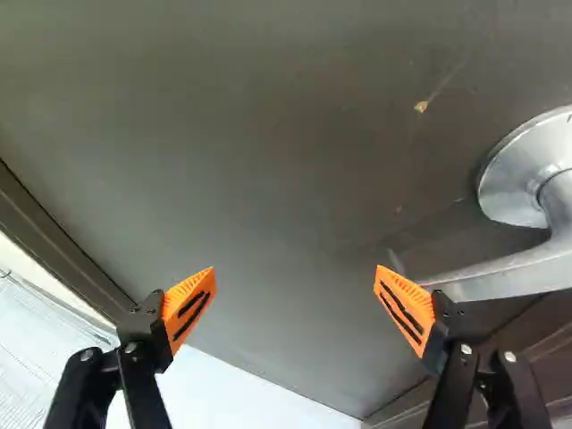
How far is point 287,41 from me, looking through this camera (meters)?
0.13 meters

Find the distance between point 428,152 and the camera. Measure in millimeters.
147 millimeters

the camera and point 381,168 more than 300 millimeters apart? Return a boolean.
false

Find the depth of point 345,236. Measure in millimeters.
223 millimeters

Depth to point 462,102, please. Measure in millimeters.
124 millimeters

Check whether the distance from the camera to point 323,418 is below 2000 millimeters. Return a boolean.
true

